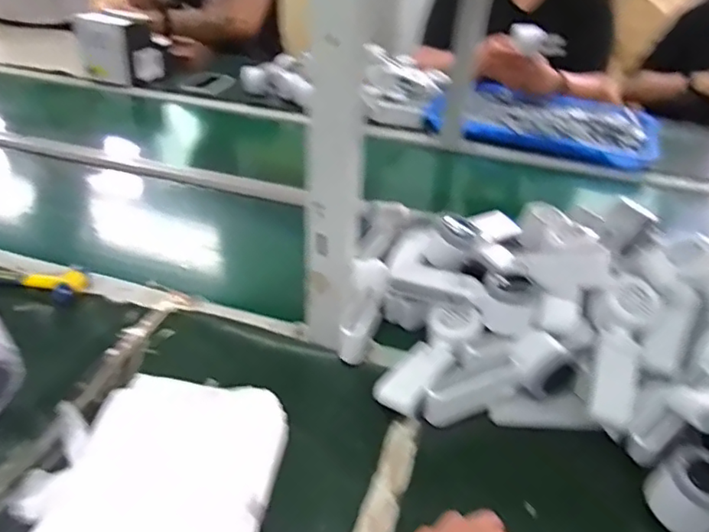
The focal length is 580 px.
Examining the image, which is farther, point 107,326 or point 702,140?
point 702,140

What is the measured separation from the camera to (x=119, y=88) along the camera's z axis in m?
1.42

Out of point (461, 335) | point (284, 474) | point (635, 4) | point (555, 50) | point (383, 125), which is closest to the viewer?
point (284, 474)

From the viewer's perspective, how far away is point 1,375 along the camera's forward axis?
56.6 cm

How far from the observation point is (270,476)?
0.50 m

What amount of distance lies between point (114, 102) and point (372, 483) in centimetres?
127.4

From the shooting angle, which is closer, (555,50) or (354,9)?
(555,50)

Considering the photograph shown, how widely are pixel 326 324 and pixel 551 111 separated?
90.1cm

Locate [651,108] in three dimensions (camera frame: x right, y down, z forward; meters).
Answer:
(0.797, -0.423, 1.585)

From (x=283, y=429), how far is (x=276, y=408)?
0.068 feet

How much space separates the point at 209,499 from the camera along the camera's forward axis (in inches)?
18.15

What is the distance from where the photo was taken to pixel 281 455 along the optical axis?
527 mm

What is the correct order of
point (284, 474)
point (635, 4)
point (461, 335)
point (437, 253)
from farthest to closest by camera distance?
point (635, 4) → point (437, 253) → point (461, 335) → point (284, 474)

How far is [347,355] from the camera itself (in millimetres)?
627

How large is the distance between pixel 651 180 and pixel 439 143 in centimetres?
41.0

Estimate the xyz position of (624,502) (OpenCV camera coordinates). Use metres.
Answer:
(0.258, 0.226, 0.554)

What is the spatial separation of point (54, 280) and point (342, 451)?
430 millimetres

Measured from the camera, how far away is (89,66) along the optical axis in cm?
139.1

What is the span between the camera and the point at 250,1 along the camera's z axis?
1.75 m

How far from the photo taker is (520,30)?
130.3 cm

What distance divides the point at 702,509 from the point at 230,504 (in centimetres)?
38.4

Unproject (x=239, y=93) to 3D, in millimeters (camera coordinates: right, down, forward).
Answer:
(-282, -420, 1439)

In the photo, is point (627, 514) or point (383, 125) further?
point (383, 125)
